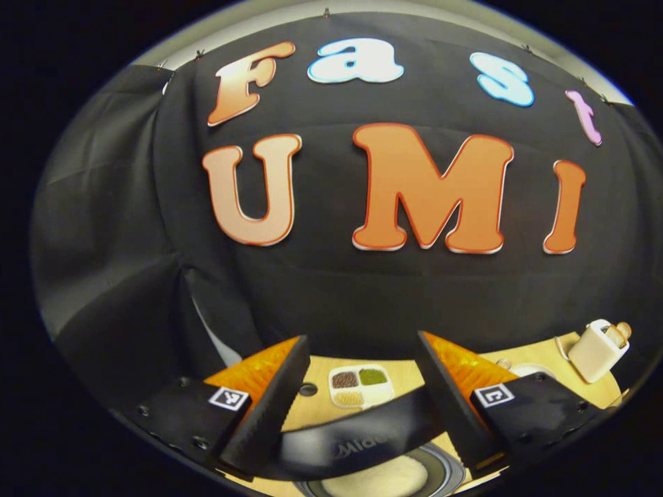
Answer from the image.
Operator: Distance, the spot at pixel (x=260, y=106) to the spot at pixel (x=336, y=88)? I need it in centimeters.
Robot: 18.7 cm.
Operator: Now find how far the spot at pixel (x=339, y=234) is from the spot at pixel (x=299, y=162). I need it in centimeters.
Robot: 20.0 cm.
Operator: is the spot at pixel (x=393, y=99) further away than 80 cm from cam
Robot: No.
Operator: What is the depth value of the spot at pixel (x=299, y=162)? I need it in centimeters.
Robot: 43.8 cm.
